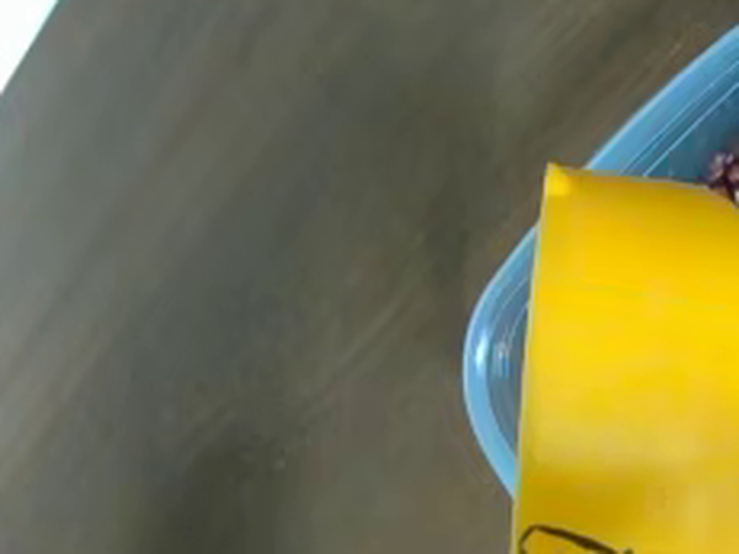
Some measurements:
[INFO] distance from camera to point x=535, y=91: 36.0 cm
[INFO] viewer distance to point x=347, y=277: 41.7 cm
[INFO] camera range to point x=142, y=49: 49.0 cm
